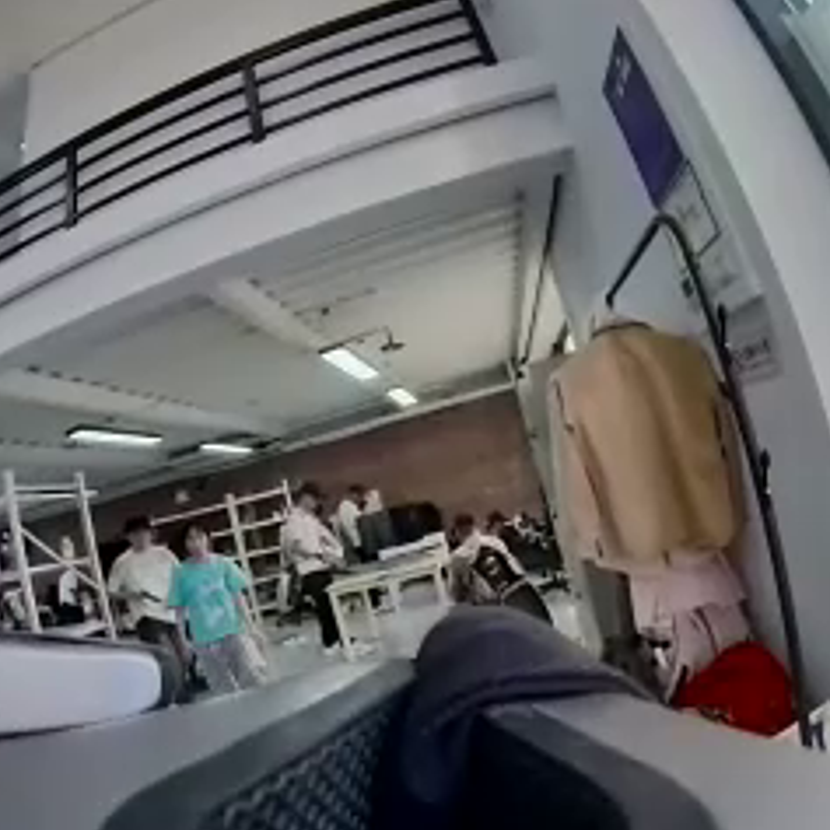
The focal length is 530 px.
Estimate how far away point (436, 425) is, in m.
6.10
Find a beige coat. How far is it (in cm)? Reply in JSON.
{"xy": [639, 411], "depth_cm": 159.5}
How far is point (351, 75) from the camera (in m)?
2.67
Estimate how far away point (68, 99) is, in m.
3.08
